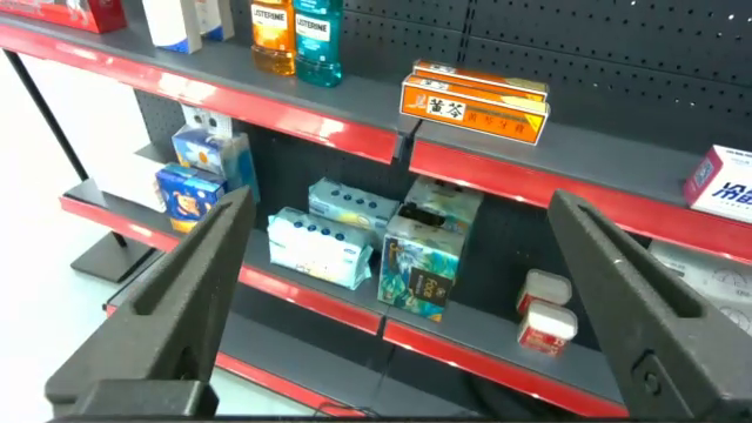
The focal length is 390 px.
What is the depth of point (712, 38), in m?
0.55
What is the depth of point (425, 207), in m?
0.71
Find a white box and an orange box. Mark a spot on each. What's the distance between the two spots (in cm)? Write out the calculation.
White box: at (179, 22), depth ≈ 59.3 cm
Orange box: at (508, 116), depth ≈ 48.5 cm
Gap in the image plane ≈ 50.4 cm
Depth gap = 59.3 − 48.5 = 10.8 cm
Straight-line distance = √(gap in the image plane² + depth gap²) = √(50.4² + 10.8²) = 51.5 cm
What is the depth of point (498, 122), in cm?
49.3
